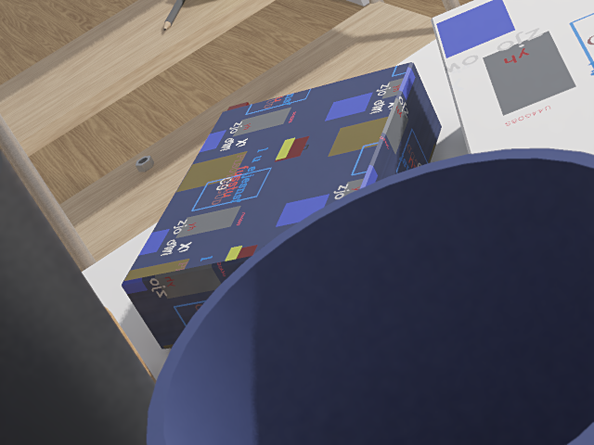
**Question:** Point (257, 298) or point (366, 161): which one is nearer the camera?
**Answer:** point (257, 298)

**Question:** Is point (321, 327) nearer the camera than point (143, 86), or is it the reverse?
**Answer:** point (321, 327)

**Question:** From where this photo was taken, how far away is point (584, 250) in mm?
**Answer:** around 214 millimetres

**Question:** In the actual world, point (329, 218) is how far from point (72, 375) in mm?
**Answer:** around 54 millimetres

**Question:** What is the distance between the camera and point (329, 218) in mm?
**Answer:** around 222 millimetres

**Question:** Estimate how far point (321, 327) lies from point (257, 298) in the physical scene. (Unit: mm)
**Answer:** around 16 millimetres

